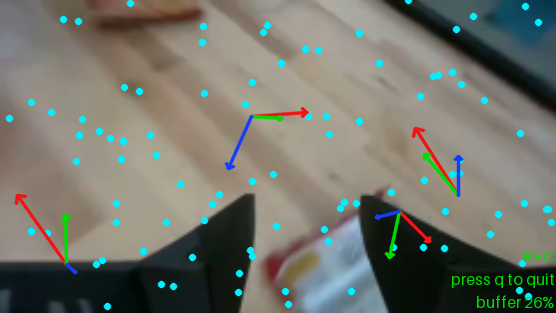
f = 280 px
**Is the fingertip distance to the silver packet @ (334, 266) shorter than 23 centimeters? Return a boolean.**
True

